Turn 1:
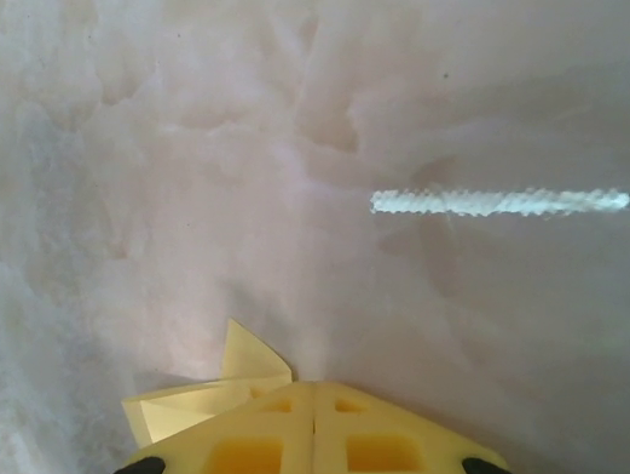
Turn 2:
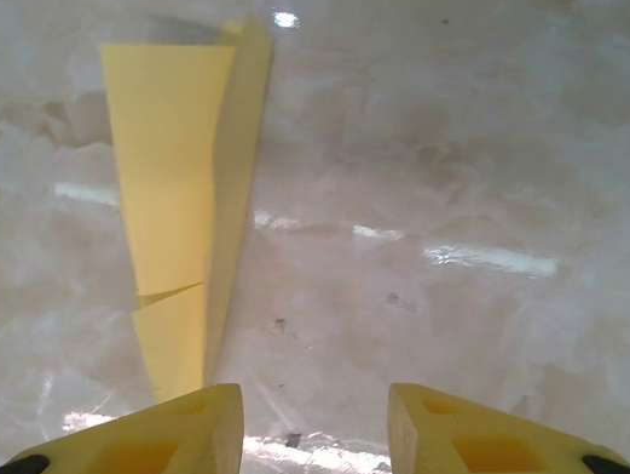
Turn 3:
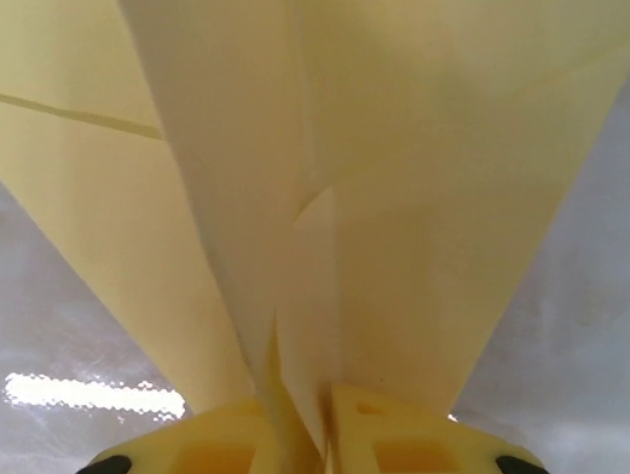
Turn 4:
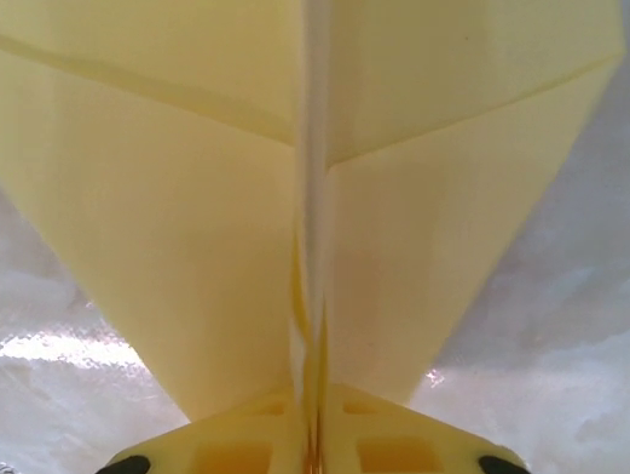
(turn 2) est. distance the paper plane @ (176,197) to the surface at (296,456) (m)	0.13
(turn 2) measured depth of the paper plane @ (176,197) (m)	0.21
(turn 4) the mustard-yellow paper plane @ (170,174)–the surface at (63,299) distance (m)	0.04
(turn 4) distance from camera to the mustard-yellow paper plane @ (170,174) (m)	0.09
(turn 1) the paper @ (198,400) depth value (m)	0.12
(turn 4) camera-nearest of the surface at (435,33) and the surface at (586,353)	surface at (435,33)
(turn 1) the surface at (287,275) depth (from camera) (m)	0.10
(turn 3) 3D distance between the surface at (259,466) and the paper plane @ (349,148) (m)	0.05
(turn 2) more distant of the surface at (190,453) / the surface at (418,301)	surface at (418,301)
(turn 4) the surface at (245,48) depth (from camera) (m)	0.08
